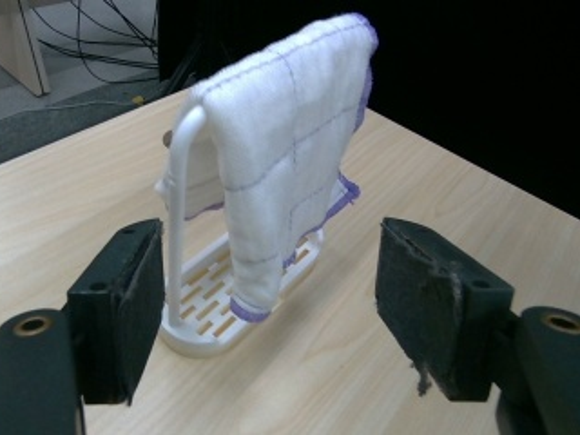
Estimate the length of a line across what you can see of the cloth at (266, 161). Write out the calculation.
Real span ≈ 14.4 cm
Edges: (247, 319), (281, 40)
Span in pixels = √((281 - 247)² + (319 - 40)²) = 281 px
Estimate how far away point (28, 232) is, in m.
0.34
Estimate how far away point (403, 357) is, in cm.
30.2
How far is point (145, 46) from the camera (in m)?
1.91
